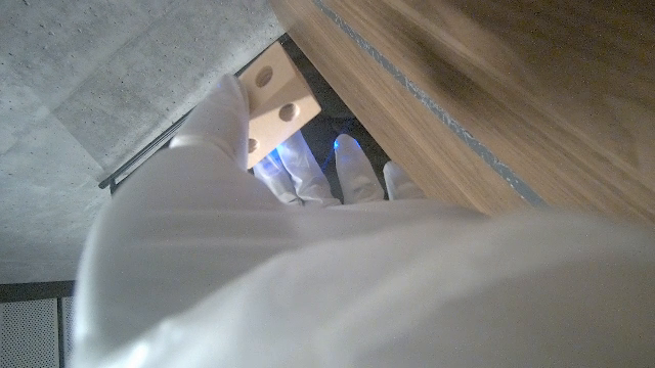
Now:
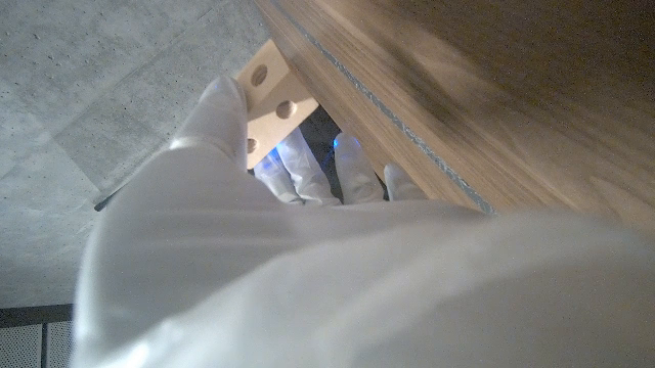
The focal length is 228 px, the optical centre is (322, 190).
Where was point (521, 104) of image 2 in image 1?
[535, 24]
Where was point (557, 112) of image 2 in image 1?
[574, 25]
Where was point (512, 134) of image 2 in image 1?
[523, 64]
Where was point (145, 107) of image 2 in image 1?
[143, 81]
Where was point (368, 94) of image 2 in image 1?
[371, 51]
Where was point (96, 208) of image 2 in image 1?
[100, 185]
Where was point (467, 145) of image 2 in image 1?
[473, 89]
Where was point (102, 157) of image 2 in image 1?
[103, 134]
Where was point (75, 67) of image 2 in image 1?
[68, 37]
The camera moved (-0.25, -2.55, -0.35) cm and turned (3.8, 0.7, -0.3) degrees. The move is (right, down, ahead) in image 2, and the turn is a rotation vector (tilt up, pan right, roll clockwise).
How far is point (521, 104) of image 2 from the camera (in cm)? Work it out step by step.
Same point in image 1: (535, 24)
Lens distortion: small, but non-square pixels can throw off triangulation
Estimated depth ≈ 12.5 cm
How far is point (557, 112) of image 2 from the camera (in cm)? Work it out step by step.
Same point in image 1: (574, 25)
Lens distortion: small, but non-square pixels can throw off triangulation
Estimated depth ≈ 11.1 cm
